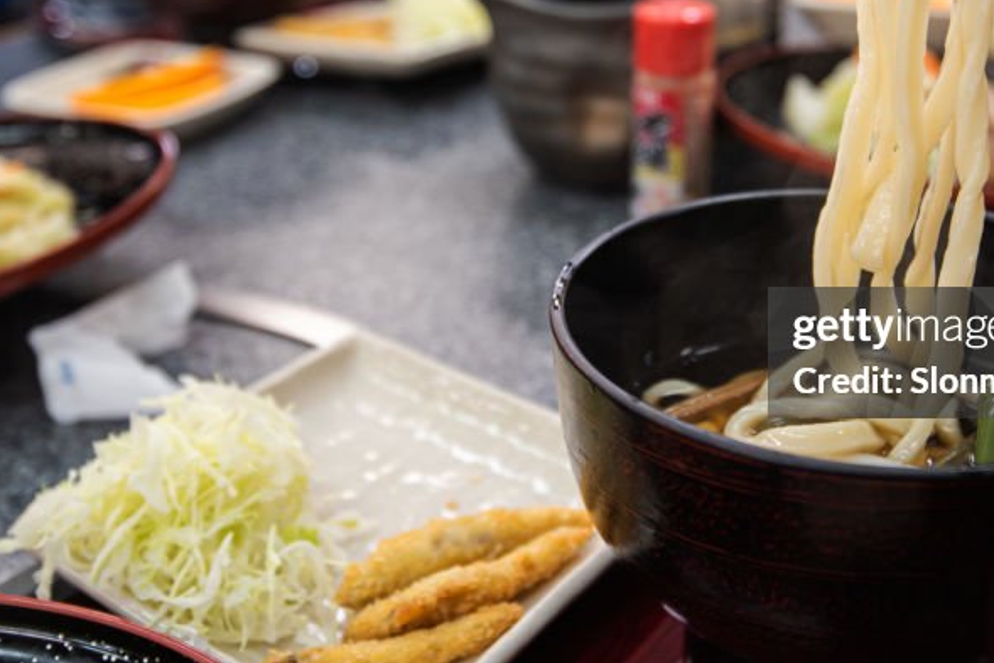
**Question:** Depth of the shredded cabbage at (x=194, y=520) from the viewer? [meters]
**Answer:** 0.363 meters, roughly.

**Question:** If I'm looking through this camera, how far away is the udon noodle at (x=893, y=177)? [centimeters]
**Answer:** Roughly 34.9 centimeters.

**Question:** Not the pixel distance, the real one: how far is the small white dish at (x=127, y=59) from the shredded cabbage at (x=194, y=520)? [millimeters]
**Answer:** I'd say 402 millimeters.

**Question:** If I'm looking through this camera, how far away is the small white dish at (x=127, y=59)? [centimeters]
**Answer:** Approximately 71.2 centimeters.

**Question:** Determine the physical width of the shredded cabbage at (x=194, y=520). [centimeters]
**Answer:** Around 8.0 centimeters across.

